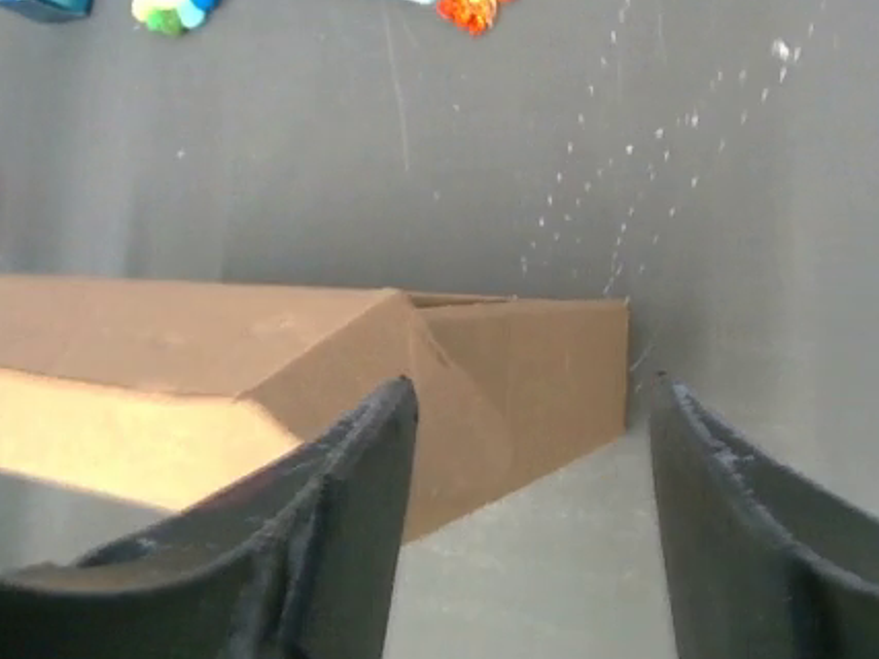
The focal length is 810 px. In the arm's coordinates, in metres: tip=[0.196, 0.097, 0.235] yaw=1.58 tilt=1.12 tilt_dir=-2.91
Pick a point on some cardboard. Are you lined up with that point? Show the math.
Cardboard: pixel (147, 392)
Where the gripper would land, going straight down: (750, 427)
Offset right in the image ≈ -0.091 m
Offset up in the image ≈ 0.002 m
Image right, in the arm's axes = (cos(yaw), sin(yaw)) = (cos(1.58), sin(1.58)) = (-0.009, 1.000)
Image up, in the arm's axes = (-sin(yaw), cos(yaw)) = (-1.000, -0.009)
Move = offset right · image right + offset up · image up = -0.091 · (-0.009, 1.000) + 0.002 · (-1.000, -0.009) = (-0.001, -0.091) m
Goal = tip + move = (0.196, 0.097) + (-0.001, -0.091) = (0.195, 0.006) m
Distance to move = √((-0.001)² + (-0.091)²) = 0.091 m
Lined up (within 0.02 m)? 0.091 ≥ 0.02, so no
